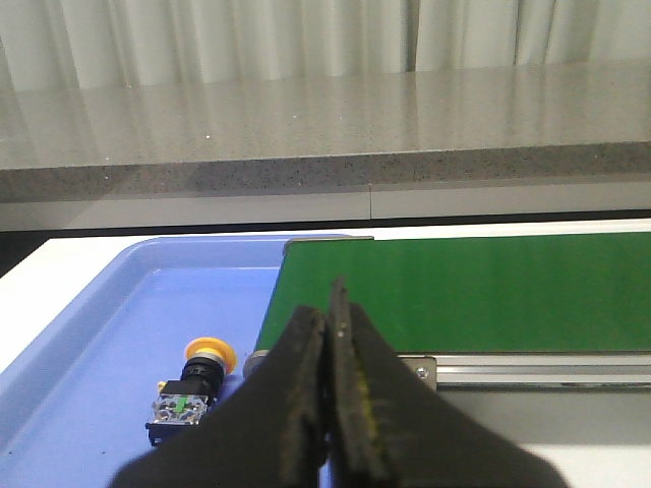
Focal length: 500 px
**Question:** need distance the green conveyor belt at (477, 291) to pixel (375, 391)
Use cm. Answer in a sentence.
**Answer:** It comes to 29.5 centimetres.

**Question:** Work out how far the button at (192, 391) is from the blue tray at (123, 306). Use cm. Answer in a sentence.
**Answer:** It comes to 18.6 centimetres.

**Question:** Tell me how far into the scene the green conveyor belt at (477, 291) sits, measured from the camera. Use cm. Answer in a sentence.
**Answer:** It's about 35.3 centimetres away.

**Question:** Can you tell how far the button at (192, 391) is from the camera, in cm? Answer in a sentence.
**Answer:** I'd say 33.9 centimetres.

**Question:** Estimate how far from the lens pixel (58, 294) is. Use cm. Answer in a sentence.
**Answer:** The depth is 52.0 centimetres.

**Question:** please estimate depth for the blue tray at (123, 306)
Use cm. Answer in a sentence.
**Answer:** I'd say 48.7 centimetres.

